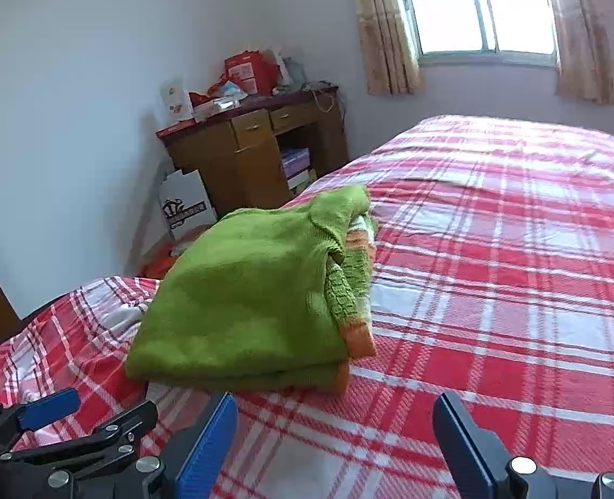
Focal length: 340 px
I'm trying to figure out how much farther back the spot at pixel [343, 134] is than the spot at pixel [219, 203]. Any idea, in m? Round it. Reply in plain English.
About 0.6 m further away.

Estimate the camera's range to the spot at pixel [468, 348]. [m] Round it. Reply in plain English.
That's 0.2 m.

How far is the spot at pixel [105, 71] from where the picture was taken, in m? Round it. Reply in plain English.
Around 1.4 m.

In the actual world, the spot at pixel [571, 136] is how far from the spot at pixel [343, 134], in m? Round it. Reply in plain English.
Somewhere around 1.7 m.

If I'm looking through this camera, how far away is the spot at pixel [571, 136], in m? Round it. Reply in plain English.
Estimated at 0.8 m.

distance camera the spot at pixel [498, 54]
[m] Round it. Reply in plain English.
I'd say 1.6 m.

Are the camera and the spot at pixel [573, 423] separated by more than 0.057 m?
Yes

